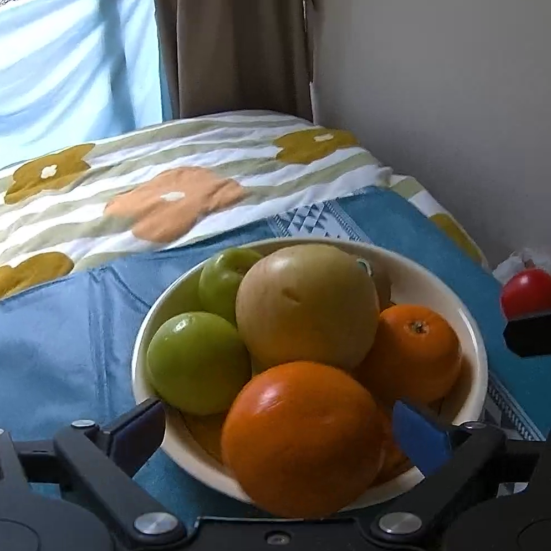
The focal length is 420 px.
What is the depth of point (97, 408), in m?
0.237
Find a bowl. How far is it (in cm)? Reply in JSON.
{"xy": [413, 285], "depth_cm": 27.6}
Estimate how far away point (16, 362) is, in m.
0.265
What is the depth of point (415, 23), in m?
0.804
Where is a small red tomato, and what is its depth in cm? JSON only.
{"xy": [533, 290], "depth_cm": 16.0}
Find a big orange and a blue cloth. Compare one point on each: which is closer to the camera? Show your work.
Big orange: at (302, 440), depth ≈ 13.5 cm
Blue cloth: at (52, 70), depth ≈ 113.7 cm
Comparison: 13.5 < 113.7
Closer: big orange
